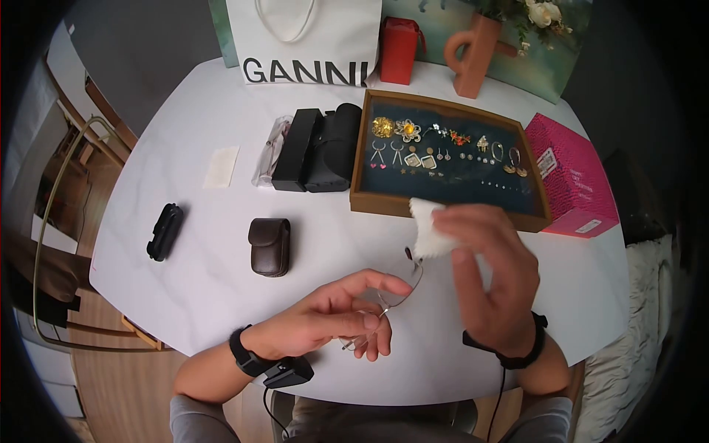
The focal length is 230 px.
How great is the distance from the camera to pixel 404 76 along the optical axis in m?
0.458

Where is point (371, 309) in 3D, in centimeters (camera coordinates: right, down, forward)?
(2.3, 8.8, 20.8)

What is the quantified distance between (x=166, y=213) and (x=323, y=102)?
0.397 m

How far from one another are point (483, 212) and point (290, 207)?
10.98 inches

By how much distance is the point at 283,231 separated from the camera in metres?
0.293

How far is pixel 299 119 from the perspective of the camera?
387 mm

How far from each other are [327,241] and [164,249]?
1.018 ft

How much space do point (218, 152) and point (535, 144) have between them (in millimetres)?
647

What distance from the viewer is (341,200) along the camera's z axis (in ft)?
1.167

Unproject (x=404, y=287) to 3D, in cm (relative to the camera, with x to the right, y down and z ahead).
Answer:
(5.3, 6.5, 20.3)

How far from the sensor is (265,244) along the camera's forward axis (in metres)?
0.284

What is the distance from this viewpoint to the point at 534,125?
31.7 centimetres

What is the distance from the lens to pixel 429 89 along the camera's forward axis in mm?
470

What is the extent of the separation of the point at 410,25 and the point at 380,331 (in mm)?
603

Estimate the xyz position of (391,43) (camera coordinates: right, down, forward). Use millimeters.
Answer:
(96, -392, 391)

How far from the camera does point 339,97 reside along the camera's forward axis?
1.487ft

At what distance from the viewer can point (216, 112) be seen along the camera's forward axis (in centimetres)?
46.8
